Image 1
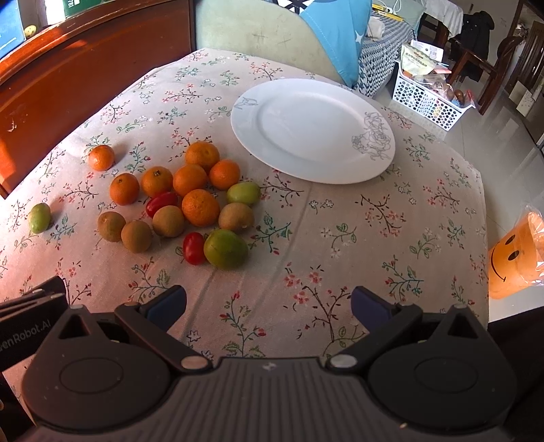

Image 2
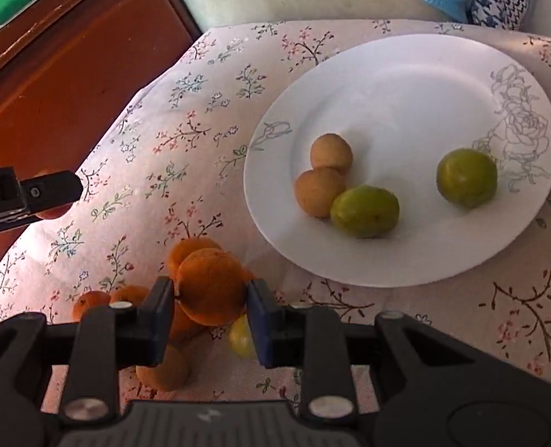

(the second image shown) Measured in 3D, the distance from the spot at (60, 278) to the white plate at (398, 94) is 29.8cm.
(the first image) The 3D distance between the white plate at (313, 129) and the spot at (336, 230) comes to 13.8cm.
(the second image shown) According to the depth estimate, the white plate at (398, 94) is 27.4cm from the camera.
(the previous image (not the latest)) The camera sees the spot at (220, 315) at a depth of 17.6cm.
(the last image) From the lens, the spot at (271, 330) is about 10.1cm away.
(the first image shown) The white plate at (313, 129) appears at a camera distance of 28.8cm.
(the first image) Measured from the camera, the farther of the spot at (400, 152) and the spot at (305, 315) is the spot at (400, 152).
